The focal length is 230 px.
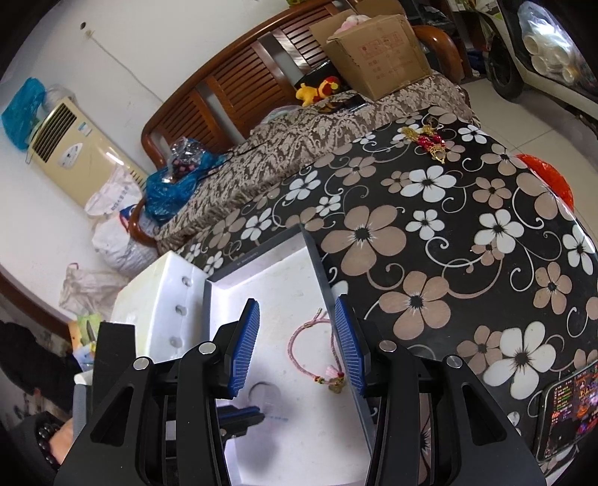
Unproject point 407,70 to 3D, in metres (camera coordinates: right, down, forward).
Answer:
(0.370, -0.607, 0.549)

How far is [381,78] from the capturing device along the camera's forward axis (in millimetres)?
579

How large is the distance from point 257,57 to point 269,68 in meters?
0.106

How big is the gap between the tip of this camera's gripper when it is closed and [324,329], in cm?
11.0

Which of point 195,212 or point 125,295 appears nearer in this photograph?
point 125,295

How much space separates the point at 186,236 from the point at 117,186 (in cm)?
69.4

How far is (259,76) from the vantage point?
37.94 inches

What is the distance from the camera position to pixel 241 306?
0.307m

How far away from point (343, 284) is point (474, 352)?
156 millimetres

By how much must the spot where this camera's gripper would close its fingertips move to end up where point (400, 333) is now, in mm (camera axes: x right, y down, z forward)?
(91, 42, 56)

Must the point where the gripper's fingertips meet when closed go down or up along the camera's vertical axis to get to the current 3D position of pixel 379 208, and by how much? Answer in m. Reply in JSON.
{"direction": "up", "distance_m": 0.086}

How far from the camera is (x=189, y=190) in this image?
3.698 feet

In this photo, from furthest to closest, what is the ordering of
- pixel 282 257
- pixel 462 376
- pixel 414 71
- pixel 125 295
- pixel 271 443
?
pixel 414 71, pixel 125 295, pixel 282 257, pixel 271 443, pixel 462 376

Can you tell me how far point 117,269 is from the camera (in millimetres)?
976

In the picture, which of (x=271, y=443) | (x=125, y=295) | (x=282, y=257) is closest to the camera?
(x=271, y=443)

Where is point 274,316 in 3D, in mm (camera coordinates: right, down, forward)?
(-30, 83, 268)

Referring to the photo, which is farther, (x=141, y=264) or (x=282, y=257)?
(x=141, y=264)

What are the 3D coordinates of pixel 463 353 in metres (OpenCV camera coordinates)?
(0.137, 0.089, 0.141)

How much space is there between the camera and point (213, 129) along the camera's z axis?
1.145m

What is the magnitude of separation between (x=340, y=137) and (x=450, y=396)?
729 millimetres

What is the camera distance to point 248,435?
188 millimetres

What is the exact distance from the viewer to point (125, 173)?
1.059 m

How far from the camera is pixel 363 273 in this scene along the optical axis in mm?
242

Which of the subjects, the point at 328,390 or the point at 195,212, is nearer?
the point at 328,390

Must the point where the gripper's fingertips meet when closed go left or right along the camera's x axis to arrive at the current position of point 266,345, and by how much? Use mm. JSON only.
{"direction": "left", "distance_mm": 39}

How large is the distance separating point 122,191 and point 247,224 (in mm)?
1236

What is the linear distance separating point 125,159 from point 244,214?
4.736ft
